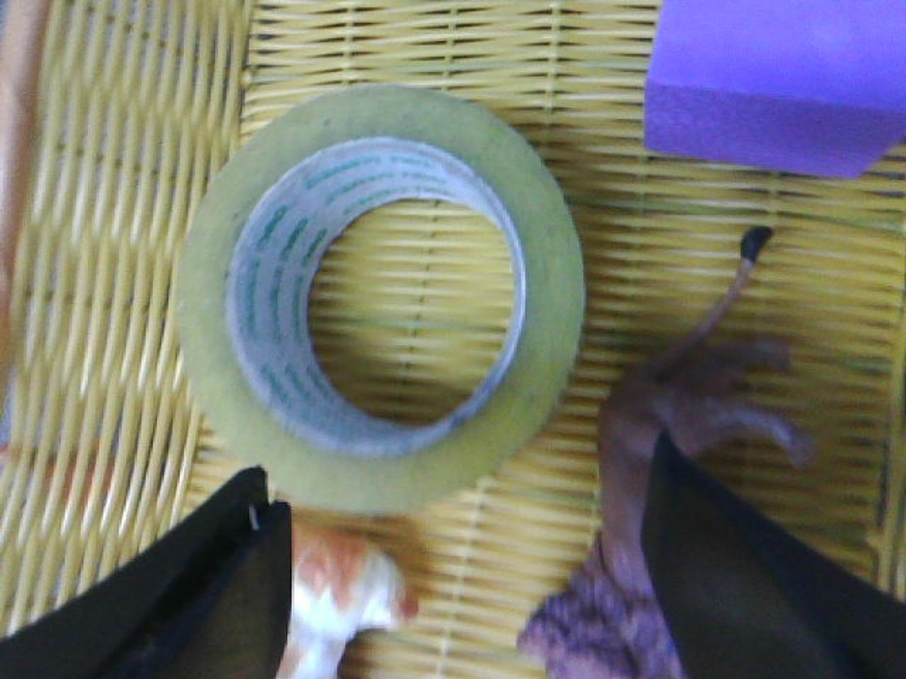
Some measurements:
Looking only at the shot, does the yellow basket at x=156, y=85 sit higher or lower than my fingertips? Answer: Higher
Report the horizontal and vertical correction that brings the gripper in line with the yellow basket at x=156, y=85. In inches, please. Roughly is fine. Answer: Left 4 inches, then up 2 inches
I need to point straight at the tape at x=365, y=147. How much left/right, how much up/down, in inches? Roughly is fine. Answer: Left 1 inch, then up 2 inches
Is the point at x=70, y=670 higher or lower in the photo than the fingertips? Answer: Lower
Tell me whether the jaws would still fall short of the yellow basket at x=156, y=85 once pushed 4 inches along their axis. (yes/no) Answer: Yes
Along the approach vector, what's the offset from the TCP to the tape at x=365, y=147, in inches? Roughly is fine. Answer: 4 inches
